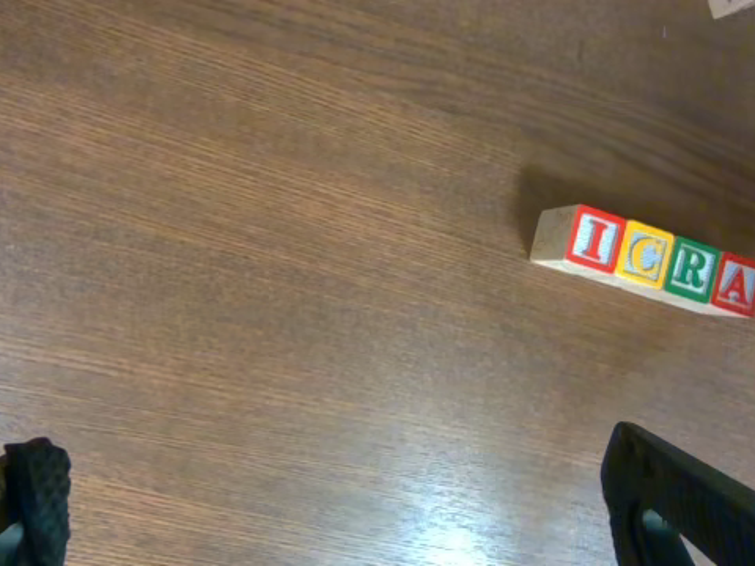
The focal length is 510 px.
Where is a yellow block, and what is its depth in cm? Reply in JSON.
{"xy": [645, 249], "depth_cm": 26.2}
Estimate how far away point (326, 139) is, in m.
0.26
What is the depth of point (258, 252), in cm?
25.4
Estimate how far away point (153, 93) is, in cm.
24.2
